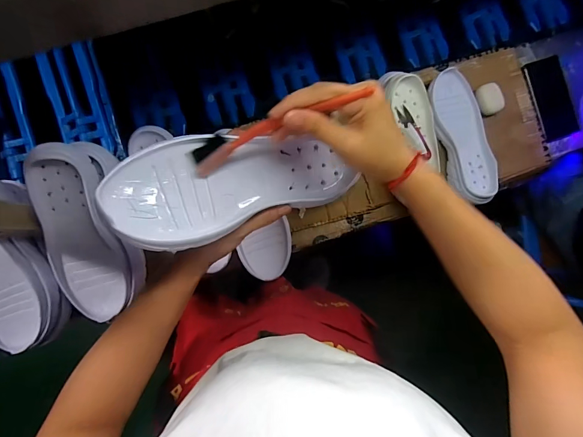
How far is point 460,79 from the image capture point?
65.2 cm

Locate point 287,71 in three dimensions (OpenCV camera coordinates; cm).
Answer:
(-0.8, -29.1, 68.7)

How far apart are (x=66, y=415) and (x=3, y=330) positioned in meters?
0.32

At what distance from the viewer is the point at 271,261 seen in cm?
60.5

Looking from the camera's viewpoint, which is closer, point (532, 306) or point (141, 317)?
point (532, 306)

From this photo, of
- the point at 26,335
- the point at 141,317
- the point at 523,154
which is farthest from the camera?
the point at 523,154

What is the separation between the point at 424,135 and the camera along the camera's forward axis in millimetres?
615

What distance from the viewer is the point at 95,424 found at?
31.5 centimetres

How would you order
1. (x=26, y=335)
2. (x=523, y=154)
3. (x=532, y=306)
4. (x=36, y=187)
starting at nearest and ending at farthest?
(x=532, y=306), (x=36, y=187), (x=26, y=335), (x=523, y=154)

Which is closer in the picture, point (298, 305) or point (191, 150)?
point (191, 150)

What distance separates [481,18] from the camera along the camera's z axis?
0.75 metres

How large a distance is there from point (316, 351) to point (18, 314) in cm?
48.3

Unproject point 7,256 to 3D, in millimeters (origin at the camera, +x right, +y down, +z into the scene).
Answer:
(-413, 54, 497)

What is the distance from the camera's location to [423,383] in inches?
36.96

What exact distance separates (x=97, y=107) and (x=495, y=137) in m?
0.78

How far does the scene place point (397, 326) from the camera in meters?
1.01

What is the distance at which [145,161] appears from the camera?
301mm

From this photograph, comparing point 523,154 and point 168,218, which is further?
point 523,154

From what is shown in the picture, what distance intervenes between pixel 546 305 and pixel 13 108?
0.87 metres

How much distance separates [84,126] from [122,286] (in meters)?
0.33

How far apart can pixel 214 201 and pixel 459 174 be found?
48.5 cm

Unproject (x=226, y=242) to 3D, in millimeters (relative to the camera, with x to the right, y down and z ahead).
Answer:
(-68, 25, 361)

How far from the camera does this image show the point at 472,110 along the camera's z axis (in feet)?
2.17
